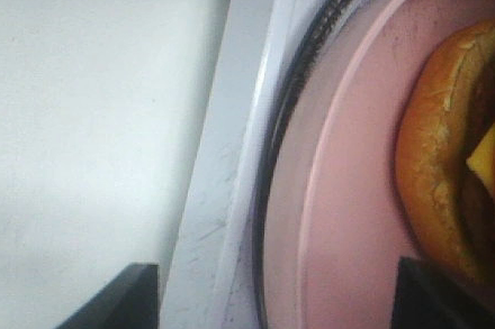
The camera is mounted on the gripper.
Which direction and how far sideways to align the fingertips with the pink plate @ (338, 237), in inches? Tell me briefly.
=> It's 0.9 in right.
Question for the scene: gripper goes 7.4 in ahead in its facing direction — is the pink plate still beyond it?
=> No
